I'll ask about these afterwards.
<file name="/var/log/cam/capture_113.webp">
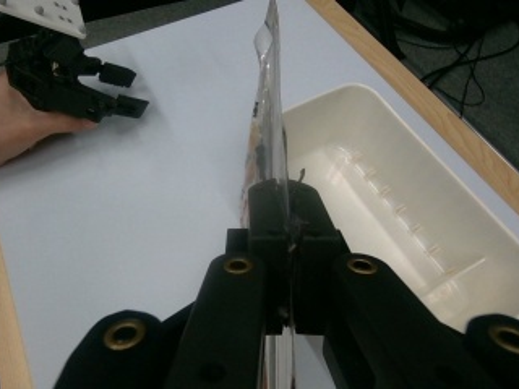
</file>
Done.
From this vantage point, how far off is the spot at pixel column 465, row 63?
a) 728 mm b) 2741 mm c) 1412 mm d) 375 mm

c)

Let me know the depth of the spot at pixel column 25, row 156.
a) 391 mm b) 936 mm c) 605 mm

a)

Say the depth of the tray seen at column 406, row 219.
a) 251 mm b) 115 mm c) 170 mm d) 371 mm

d)

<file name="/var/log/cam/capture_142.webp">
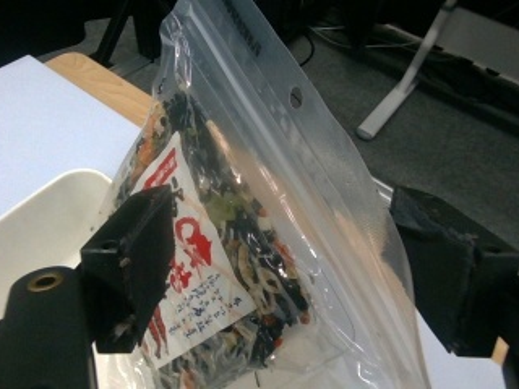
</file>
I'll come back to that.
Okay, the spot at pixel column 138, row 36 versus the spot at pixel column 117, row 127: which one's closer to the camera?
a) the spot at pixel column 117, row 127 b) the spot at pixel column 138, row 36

a)

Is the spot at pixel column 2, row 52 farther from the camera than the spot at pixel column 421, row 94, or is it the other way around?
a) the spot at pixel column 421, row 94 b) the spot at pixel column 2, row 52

a)

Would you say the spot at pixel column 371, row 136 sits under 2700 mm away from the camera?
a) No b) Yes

b)

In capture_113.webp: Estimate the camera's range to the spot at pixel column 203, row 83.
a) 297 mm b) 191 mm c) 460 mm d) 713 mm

c)

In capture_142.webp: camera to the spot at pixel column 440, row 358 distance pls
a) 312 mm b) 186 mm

a)

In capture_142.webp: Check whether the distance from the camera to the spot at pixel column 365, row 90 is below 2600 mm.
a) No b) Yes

b)

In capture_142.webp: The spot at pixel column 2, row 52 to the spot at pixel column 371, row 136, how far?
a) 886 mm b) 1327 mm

b)

